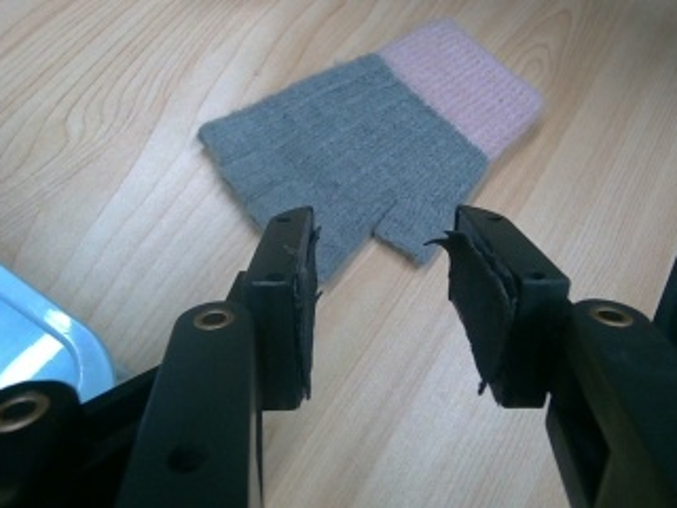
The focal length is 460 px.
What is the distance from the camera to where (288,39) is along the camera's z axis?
0.250m

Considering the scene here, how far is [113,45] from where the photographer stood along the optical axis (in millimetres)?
234

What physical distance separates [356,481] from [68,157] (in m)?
0.187

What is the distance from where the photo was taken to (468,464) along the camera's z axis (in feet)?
0.616

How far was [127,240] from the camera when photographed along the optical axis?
0.657 ft

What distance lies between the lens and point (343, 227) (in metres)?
0.215

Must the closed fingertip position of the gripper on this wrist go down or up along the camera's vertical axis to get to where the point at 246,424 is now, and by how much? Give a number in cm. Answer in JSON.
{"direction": "down", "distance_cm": 2.6}

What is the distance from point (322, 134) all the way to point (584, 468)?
0.193 meters

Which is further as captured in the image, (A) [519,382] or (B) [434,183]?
(B) [434,183]

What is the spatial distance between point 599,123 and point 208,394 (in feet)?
0.909

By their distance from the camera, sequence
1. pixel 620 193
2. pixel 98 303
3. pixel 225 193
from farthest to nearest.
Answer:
pixel 620 193
pixel 225 193
pixel 98 303

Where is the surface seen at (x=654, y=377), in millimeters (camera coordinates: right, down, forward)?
(42, 17, 60)

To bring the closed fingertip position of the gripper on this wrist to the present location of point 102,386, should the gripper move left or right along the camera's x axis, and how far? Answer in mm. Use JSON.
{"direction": "left", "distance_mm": 60}

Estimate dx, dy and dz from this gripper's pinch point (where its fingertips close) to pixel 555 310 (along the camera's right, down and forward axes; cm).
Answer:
(2.9, 1.4, -3.0)

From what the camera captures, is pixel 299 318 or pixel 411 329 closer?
pixel 299 318

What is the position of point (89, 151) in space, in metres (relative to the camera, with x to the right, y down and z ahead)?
(-0.113, -0.047, 0.212)

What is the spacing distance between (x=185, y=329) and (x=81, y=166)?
0.170 m

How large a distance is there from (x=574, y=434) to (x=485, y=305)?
0.091 feet

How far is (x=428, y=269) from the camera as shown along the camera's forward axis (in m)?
0.214

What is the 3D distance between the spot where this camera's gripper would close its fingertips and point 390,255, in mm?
108

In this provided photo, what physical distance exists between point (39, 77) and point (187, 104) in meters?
0.070

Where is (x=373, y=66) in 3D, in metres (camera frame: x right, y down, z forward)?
(0.019, -0.102, 0.249)

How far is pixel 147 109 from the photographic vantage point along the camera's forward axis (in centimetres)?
22.3

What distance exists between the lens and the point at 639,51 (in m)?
0.286

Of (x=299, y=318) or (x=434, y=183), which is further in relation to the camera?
(x=434, y=183)

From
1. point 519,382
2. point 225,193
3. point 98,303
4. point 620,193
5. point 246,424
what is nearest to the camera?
point 246,424

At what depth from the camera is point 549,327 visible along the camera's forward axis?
0.257ft
